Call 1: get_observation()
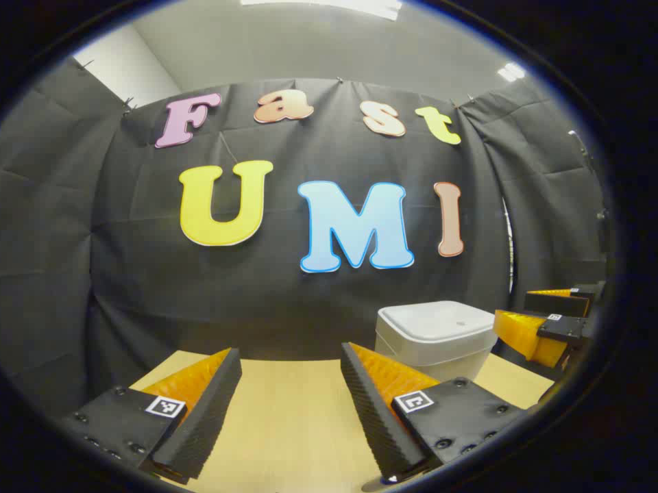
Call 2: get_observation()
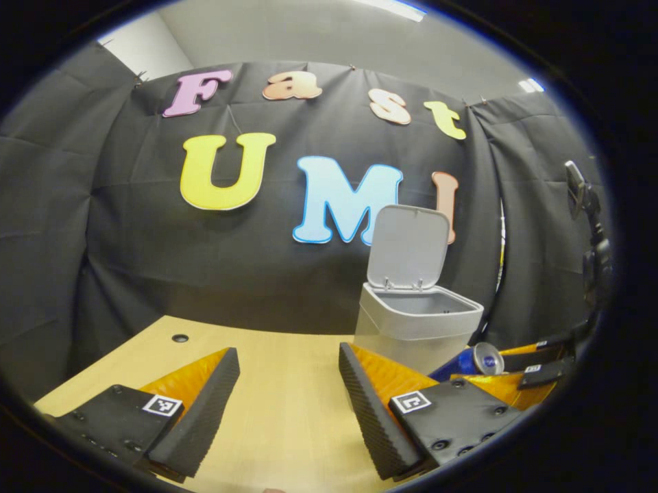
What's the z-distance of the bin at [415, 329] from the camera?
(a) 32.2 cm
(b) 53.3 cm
a
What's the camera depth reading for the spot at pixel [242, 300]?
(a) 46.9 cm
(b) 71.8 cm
b
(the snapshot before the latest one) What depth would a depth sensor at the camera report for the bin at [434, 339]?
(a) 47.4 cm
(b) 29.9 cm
b
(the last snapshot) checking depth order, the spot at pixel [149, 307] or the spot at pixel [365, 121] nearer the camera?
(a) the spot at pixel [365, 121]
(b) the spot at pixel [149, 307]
b
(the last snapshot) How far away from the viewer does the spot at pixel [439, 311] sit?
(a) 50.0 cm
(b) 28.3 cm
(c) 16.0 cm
a
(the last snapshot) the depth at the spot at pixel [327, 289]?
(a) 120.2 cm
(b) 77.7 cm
b
